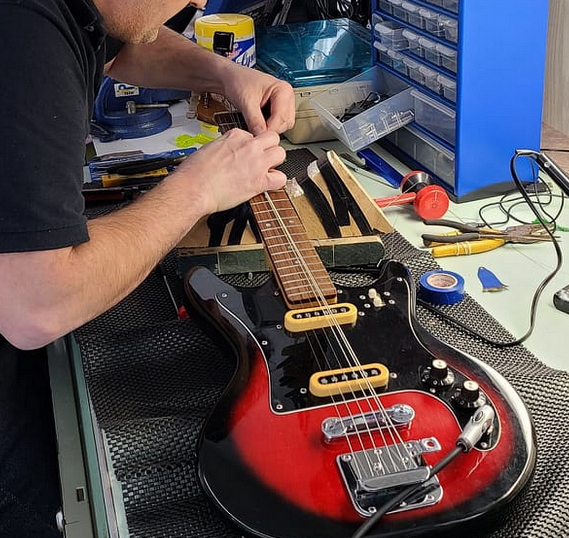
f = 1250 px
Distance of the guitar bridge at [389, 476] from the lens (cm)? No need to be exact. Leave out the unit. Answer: 125
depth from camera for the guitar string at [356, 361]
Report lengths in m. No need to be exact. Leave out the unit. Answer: 1.40
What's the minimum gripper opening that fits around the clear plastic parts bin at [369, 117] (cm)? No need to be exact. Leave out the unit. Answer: 15
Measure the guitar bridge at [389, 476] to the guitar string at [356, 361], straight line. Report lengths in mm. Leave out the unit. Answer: 183
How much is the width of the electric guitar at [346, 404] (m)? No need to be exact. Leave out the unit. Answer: 0.32
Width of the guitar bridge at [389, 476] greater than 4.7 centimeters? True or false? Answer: true
